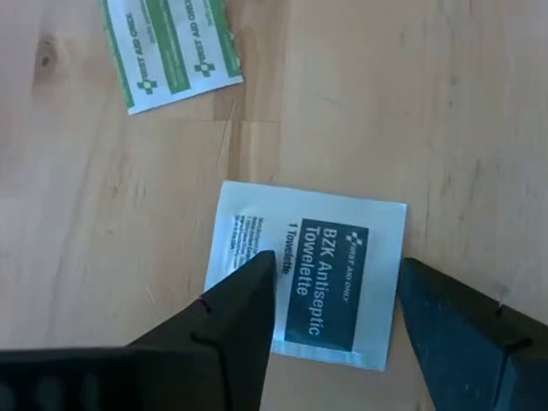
**How far laterally do the gripper fingers have to travel to be aligned with the antiseptic towelette packet at x=308, y=274?**
9 mm left.

